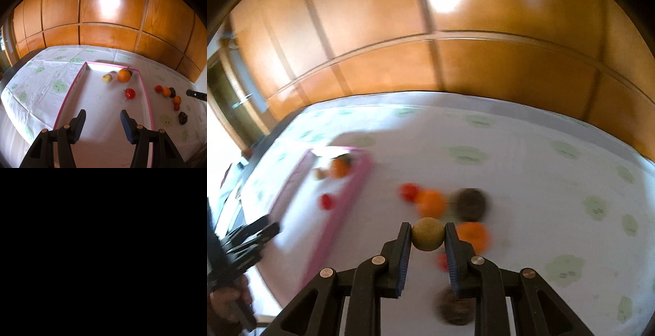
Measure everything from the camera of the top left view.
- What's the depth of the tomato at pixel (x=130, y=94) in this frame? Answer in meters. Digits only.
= 0.189
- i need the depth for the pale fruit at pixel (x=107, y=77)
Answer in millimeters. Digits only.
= 219
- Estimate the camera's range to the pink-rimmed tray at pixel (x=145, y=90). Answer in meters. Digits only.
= 0.193
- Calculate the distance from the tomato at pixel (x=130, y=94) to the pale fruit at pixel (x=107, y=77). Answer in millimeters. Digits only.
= 77
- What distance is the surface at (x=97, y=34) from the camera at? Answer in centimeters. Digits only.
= 41.3
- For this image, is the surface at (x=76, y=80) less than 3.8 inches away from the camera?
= No.
